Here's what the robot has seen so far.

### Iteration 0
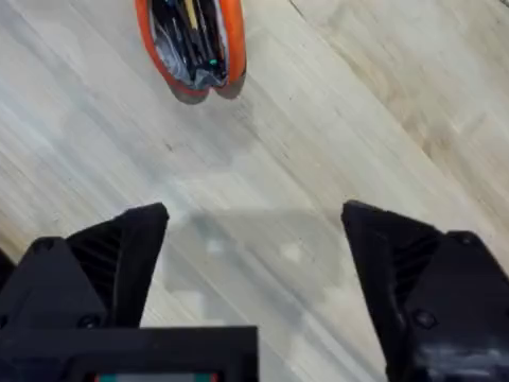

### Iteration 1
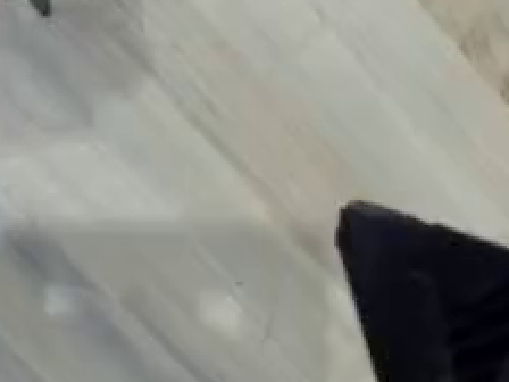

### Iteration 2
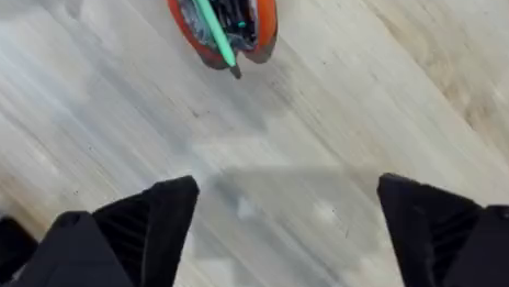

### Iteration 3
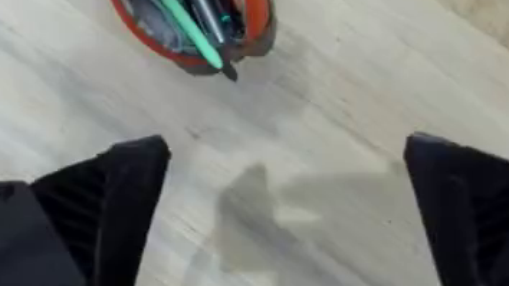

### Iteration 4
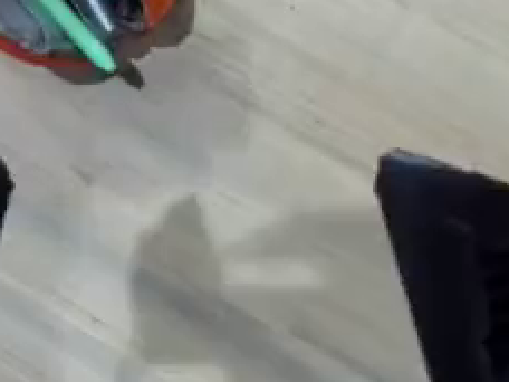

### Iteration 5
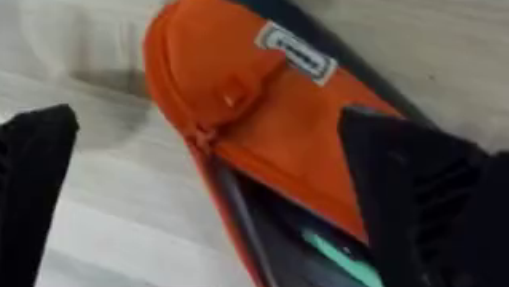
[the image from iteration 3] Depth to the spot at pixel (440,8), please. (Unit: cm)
42.9 cm.
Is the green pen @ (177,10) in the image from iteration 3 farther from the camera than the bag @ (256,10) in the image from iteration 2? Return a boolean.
True
